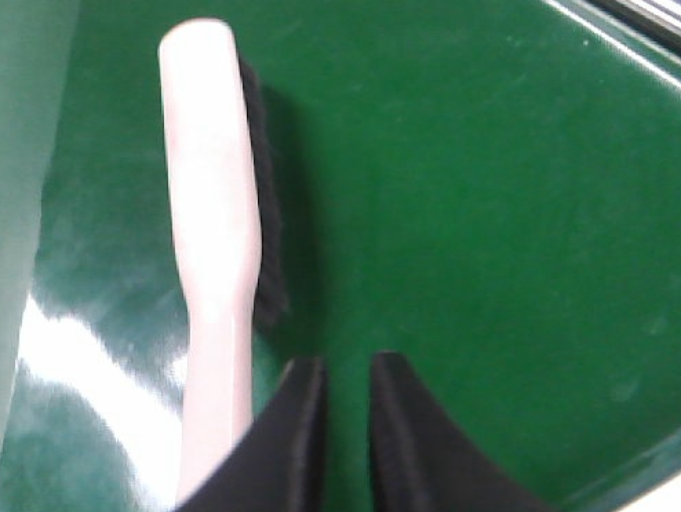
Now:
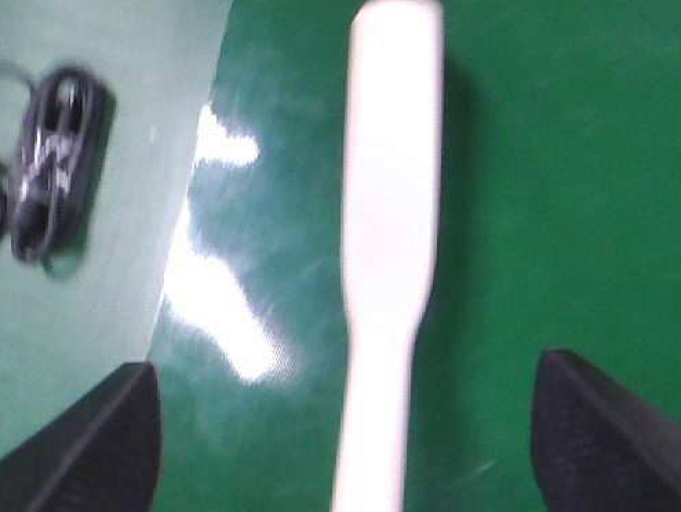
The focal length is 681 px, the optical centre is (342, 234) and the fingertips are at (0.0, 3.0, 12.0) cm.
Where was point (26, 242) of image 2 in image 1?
out of view
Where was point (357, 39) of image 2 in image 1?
[163, 61]
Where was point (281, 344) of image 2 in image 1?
[146, 378]
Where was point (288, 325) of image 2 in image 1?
[151, 358]
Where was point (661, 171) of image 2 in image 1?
[473, 132]
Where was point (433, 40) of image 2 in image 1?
[229, 46]
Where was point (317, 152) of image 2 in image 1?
[158, 193]
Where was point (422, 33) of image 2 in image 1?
[217, 41]
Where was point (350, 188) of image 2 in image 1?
[170, 184]
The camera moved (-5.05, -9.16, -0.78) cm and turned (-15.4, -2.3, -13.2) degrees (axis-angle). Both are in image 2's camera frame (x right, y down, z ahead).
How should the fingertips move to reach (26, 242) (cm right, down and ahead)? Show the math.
Match in image 1: out of view, so can't triangulate
Estimated depth ~ 33.9 cm
Right of the camera = (x - centre x) * depth / focal length = (26 - 342) * 33.9 / 681 = -15.7 cm
Down from the camera = (y - centre y) * depth / focal length = (242 - 234) * 33.9 / 681 = 0.4 cm
Offset = (right, down, depth) - fingertips = (-15.7, 0.4, 33.9) - (0.0, 3.0, 12.0) = (-15.7, -2.6, 21.9) cm
Between the fingers? no
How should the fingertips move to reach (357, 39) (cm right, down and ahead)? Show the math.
Match in image 1: (163, 61)
Lens distortion: small
Without the rotation = (163, 61) rotated by (15.4, 2.3, 13.2) degrees = (243, -189)
Shift in y = -189 - 39 = -228 px
Pixels from centre = -189 - 234 = -423 px
Depth = (focal length * move down - pixels from centre * move ahead) / shift = (681 * (-9.16) - (-423) * (-0.78)) / (-228) = (-6237.96 - 329.94) / (-228) = -6567.9 / (-228) = 28.8 cm
Right of the camera = (x - centre x) * depth / focal length = (357 - 342) * 28.8 / 681 = 0.6 cm
Down from the camera = (y - centre y) * depth / focal length = (39 - 234) * 28.8 / 681 = -8.2 cm
Offset = (right, down, depth) - fingertips = (0.6, -8.2, 28.8) - (0.0, 3.0, 12.0) = (0.6, -11.2, 16.8) cm
Between the fingers? no
